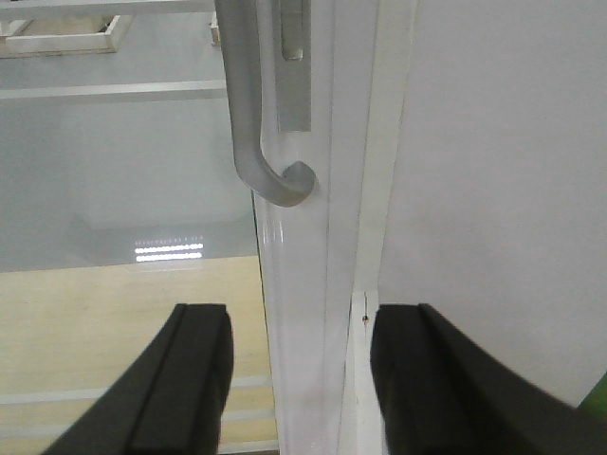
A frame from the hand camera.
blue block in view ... NO.
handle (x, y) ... column 251, row 124
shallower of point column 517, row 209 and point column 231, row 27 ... Point column 231, row 27.
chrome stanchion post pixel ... Not in frame.
